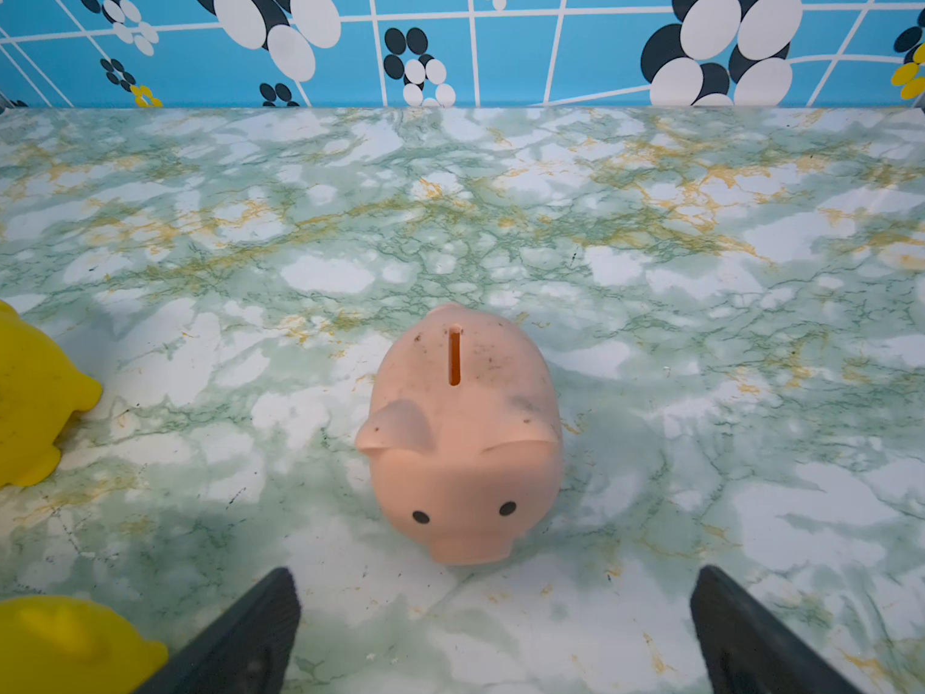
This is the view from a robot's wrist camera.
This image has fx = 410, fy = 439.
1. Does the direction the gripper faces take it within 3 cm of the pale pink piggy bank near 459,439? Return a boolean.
true
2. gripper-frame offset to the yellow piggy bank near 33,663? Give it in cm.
left: 17.8 cm, down: 8.3 cm and forward: 2.9 cm
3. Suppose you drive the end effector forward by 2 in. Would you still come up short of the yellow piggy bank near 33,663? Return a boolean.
false
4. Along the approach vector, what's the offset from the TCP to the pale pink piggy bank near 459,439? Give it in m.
0.071 m
